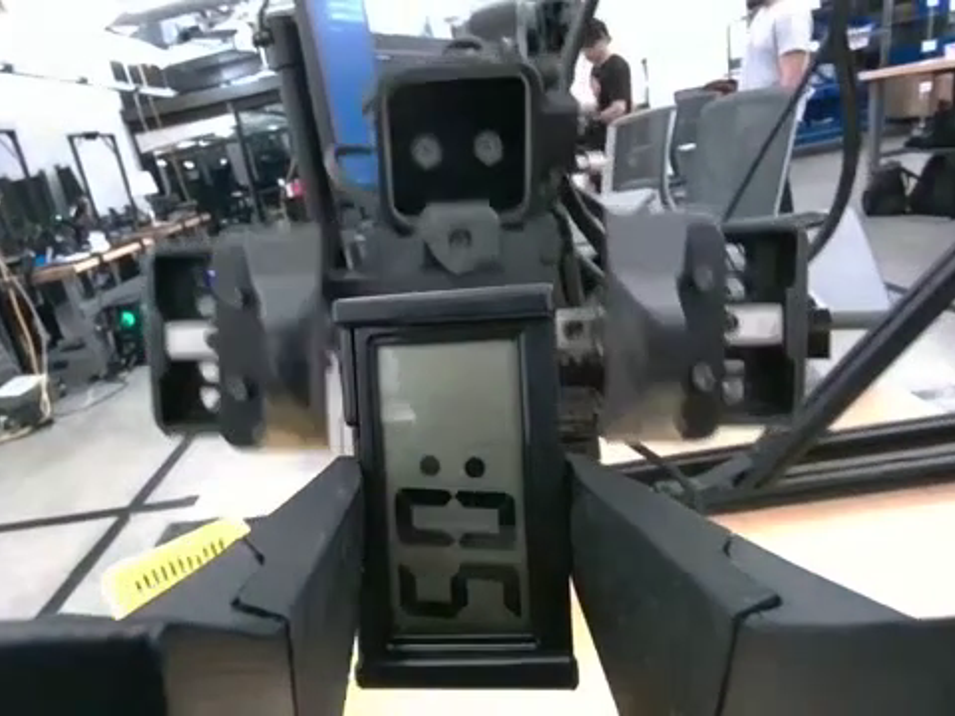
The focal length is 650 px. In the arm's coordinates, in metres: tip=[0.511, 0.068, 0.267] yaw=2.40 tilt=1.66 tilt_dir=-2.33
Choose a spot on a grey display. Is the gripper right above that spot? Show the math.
Grey display: at (448, 434)
Spot straight below the gripper: (458, 476)
Error right in the picture ≈ 0.000 m
Error up in the picture ≈ -0.010 m, after correcting for the viewing angle (in raw pixels, the point is above the landing spot)
Picture right, in the arm's axes = (cos(yaw), sin(yaw)) = (cos(2.40), sin(2.40)) = (-0.737, 0.675)
Picture up, in the arm's axes = (-sin(yaw), cos(yaw)) = (-0.675, -0.737)
Move = error right × picture right + error up × picture up = 0.000 × (-0.737, 0.675) + (-0.010) × (-0.675, -0.737) = (0.007, 0.007) m
New position = tip + move = (0.511, 0.068) + (0.007, 0.007) = (0.518, 0.075) m
Distance to move = √(0.007² + 0.007²) = 0.010 m
Lined up (within 0.02 m)? 0.010 < 0.02, so yes
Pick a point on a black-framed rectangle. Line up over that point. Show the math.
Black-framed rectangle: at (448, 655)
Spot straight below the gripper: (458, 476)
Error right in the picture ≈ -0.007 m
Error up in the picture ≈ -0.021 m
Picture right, in the arm's axes = (cos(yaw), sin(yaw)) = (cos(2.40), sin(2.40)) = (-0.737, 0.675)
Picture up, in the arm's axes = (-sin(yaw), cos(yaw)) = (-0.675, -0.737)
Move = error right × picture right + error up × picture up = -0.007 × (-0.737, 0.675) + (-0.021) × (-0.675, -0.737) = (0.019, 0.011) m
New position = tip + move = (0.511, 0.068) + (0.019, 0.011) = (0.530, 0.079) m
Distance to move = √(0.019² + 0.011²) = 0.022 m
Lined up to begin with (within 0.02 m)? 0.022 ≥ 0.02, so no
